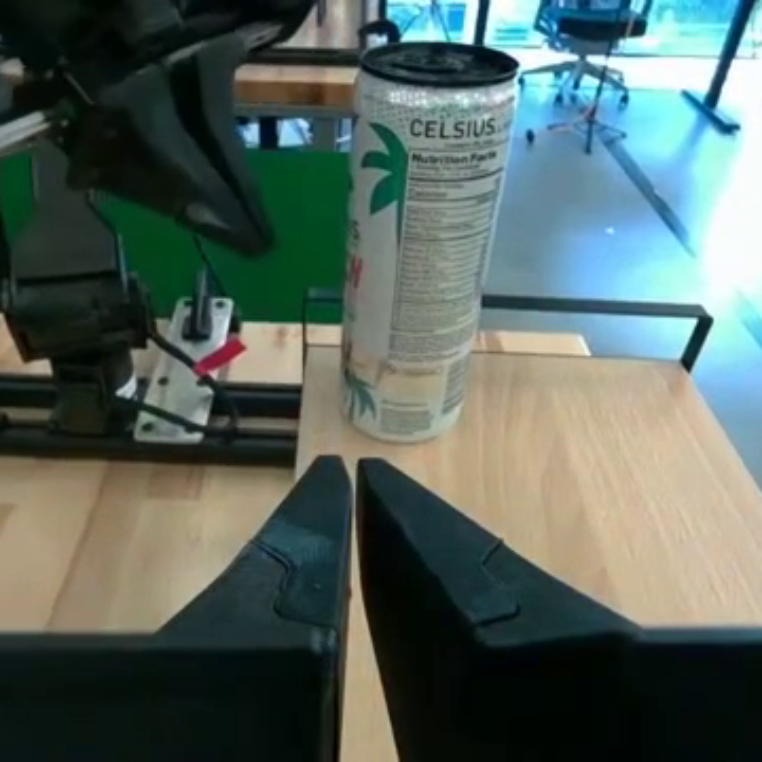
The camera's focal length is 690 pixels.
object length the white canned beverage = 160mm.
the white canned beverage breadth = 51mm.
the white canned beverage distance to camera = 226mm.
